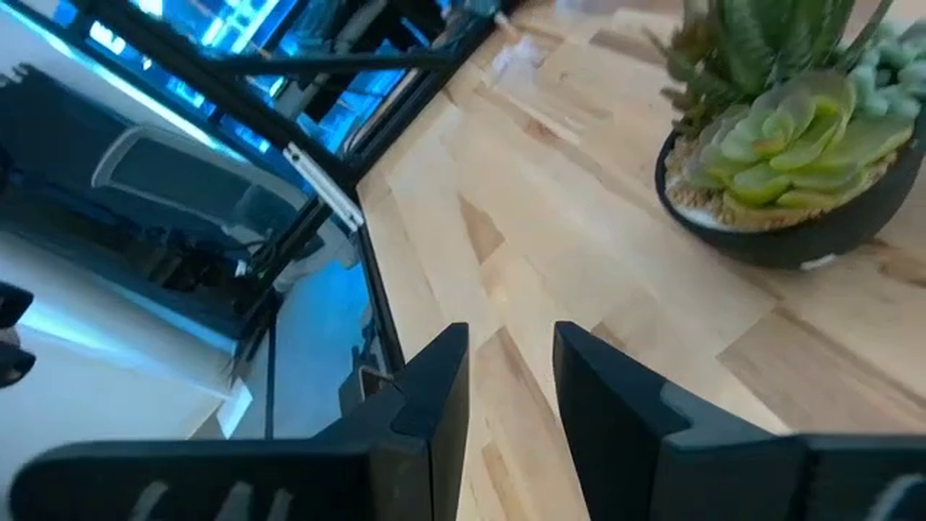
**If I'm looking through this camera, how far away is the plant located at (786, 154)?**
In this image, the depth of the plant located at (786, 154) is roughly 17.9 cm.

**For a two-finger grasp, how wide is the plant located at (786, 154)?**
The estimated width of the plant located at (786, 154) is 6.2 cm.

